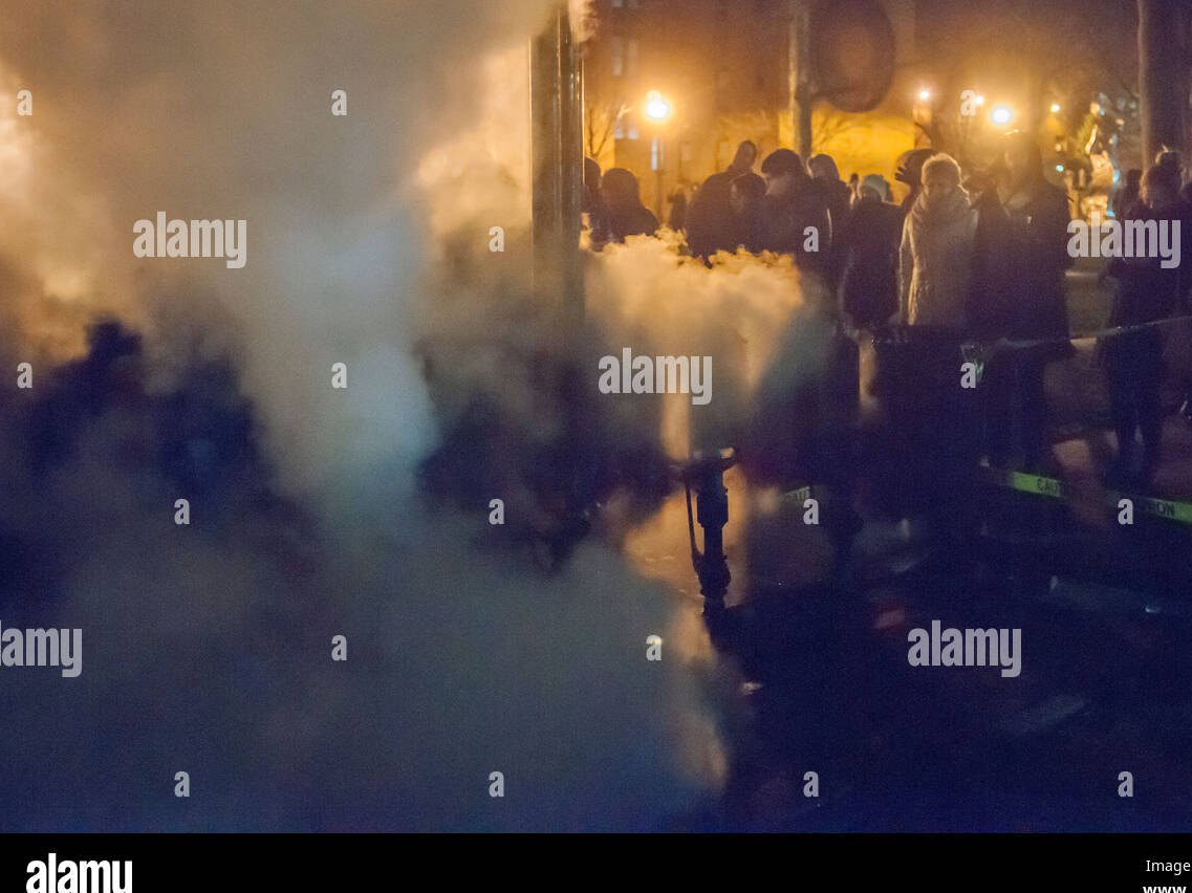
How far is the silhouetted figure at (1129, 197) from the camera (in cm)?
968.8
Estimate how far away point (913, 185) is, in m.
6.95
